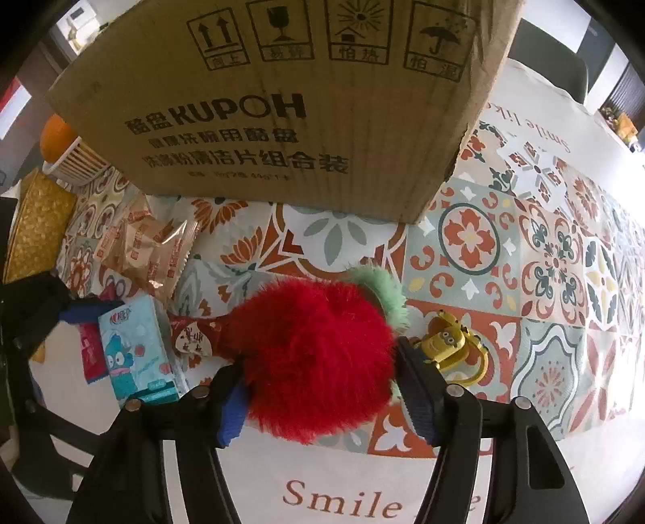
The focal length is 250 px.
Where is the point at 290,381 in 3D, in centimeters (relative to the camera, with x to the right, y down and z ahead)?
(-1.2, 3.7, 8.2)

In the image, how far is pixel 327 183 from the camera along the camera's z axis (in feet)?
0.407

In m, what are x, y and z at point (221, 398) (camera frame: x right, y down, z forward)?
(-0.035, 0.041, 0.071)

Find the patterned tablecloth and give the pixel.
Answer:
[544, 262]

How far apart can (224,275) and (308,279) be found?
0.057 meters

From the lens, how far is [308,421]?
0.265 ft

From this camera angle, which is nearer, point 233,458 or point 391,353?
point 391,353

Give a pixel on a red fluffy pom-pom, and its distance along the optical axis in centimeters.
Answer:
[319,355], 8.2 centimeters

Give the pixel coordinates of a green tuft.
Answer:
(383,290)

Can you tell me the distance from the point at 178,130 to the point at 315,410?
0.139 m

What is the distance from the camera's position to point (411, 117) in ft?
0.223

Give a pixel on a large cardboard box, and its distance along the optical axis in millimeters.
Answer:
(282, 105), 74 millimeters

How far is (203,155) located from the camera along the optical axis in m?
0.113

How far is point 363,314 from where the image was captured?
0.095m

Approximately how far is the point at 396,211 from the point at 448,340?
77 mm

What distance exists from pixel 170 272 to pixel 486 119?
31.7 cm

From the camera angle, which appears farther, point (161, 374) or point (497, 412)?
point (161, 374)

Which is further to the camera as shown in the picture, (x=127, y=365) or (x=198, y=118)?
(x=127, y=365)

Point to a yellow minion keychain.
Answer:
(448, 343)

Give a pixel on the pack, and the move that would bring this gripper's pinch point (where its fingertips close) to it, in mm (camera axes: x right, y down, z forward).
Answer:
(137, 351), offset (-117, 9, -14)

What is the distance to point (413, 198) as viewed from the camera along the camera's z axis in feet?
0.389

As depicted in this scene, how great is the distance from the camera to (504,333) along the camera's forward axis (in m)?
0.131

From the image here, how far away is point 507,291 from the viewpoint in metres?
0.138
